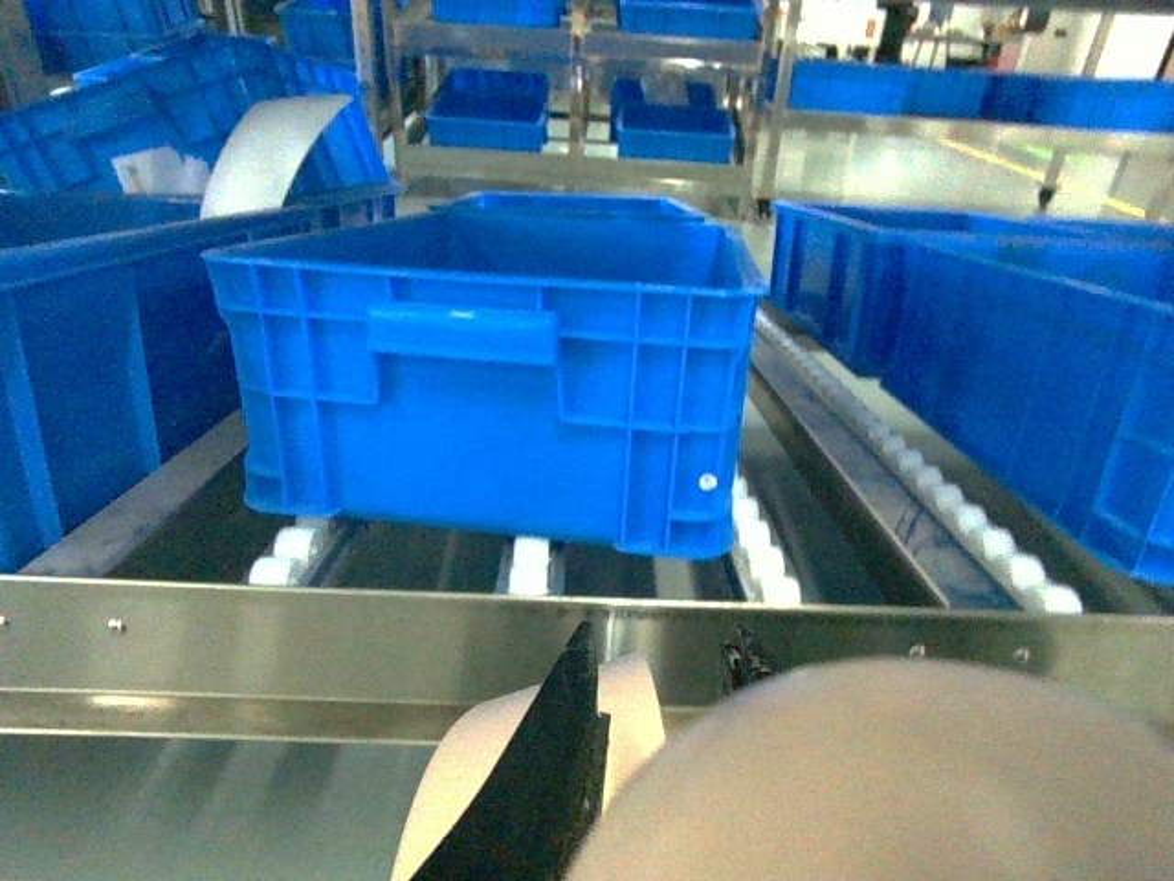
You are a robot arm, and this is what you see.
How wide is the handle near (406, 329) where the fingers would close on it? Tell me briefly. Answer: Approximately 2.5 cm.
How long do you think the handle near (406, 329) is? Tell me briefly. Answer: Maybe 10.3 cm.
From this vantage point, how far off is the handle near (406, 329)? Tell me briefly. Answer: The handle near (406, 329) sits about 38.5 cm away.
